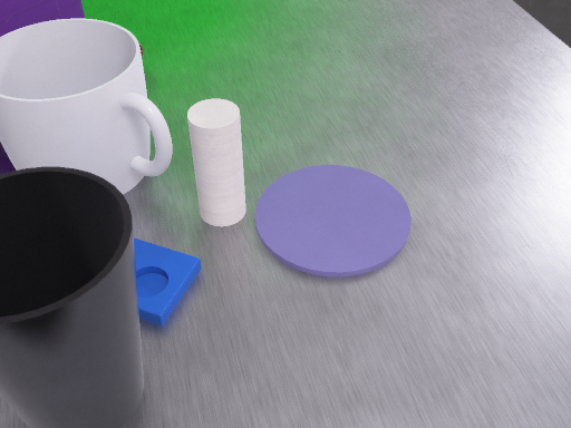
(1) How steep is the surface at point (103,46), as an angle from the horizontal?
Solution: 89°.
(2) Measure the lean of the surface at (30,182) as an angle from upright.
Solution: 7°.
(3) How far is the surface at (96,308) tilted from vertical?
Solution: 6°.
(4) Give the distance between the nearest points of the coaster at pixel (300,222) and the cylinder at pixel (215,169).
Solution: 0.6 cm.
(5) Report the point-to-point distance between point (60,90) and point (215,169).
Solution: 15.3 cm.
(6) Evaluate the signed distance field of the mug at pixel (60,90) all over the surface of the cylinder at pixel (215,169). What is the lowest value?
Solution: 1.5 cm.
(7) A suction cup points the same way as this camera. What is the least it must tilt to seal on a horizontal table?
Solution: 47°.
